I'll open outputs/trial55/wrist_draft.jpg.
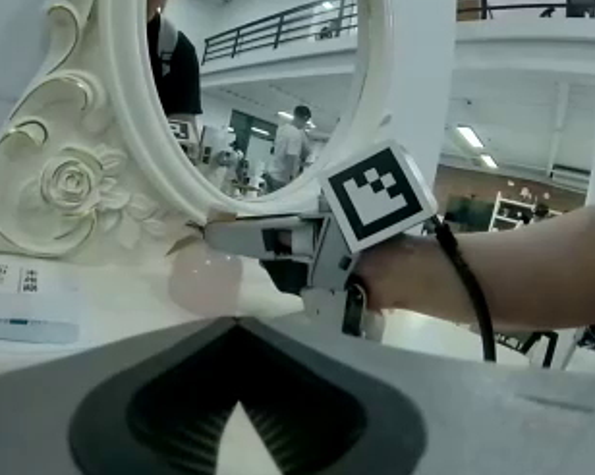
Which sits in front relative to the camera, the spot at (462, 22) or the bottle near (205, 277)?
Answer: Closer: the bottle near (205, 277)
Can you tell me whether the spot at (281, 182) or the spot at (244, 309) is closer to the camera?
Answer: Going with the spot at (244, 309).
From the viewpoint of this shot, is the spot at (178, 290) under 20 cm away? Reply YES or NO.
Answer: NO.
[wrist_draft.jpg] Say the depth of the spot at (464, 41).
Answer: 243.2 cm.
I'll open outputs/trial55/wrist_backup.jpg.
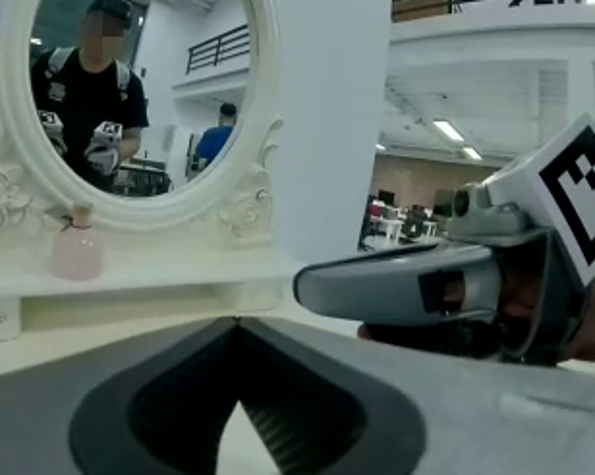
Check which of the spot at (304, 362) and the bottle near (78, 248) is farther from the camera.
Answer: That would be the bottle near (78, 248).
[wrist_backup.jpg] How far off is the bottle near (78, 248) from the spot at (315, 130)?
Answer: 65.0 cm or so.
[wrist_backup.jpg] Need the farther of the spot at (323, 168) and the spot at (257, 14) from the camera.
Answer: That would be the spot at (323, 168).
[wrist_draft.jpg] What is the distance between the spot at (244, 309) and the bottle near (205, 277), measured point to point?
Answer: Close to 6.5 cm.
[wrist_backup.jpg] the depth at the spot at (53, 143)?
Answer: It's roughly 33.4 cm from the lens.
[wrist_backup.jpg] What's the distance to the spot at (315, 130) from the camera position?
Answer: Depth: 77.5 cm.
